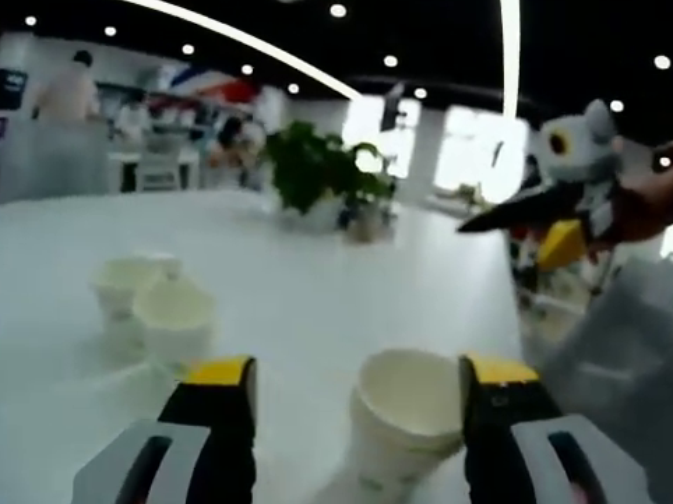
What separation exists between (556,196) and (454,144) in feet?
17.870

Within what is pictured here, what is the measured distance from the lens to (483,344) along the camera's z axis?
0.382 metres

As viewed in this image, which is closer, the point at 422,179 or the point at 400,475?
the point at 400,475

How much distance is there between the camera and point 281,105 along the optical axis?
20.553 feet

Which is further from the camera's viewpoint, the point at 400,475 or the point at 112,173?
the point at 112,173

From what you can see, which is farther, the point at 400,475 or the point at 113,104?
the point at 113,104

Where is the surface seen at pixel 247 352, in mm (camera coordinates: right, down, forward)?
(-94, 107, 295)

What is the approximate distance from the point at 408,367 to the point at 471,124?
5.690 m

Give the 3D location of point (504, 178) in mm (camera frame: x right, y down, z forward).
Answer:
(2968, -1275, 4550)

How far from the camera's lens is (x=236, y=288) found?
429mm

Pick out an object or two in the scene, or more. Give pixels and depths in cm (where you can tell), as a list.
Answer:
- potted green plant (323, 173): 75.2 cm
- white paper cup (408, 415)
- white table (41, 379)

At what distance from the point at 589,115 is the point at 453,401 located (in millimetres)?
273

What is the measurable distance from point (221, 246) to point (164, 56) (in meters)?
5.445

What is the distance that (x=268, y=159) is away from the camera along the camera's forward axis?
0.806 m

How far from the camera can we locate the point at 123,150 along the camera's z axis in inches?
146.46

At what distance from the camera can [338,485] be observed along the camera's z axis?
0.538ft

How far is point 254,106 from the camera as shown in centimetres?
574.4

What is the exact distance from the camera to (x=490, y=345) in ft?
1.249
